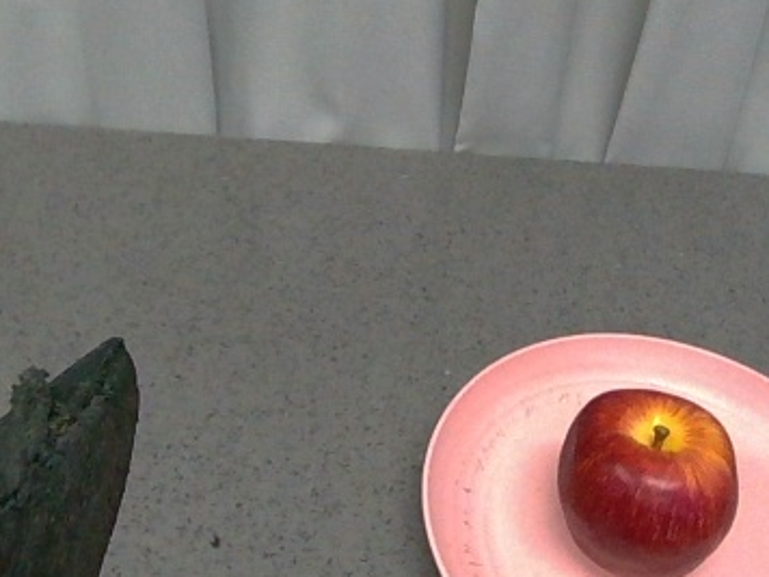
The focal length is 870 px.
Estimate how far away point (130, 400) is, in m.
0.099
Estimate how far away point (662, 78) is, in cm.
67.6
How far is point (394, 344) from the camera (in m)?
0.527
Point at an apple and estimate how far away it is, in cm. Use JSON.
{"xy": [649, 461], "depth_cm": 36.1}
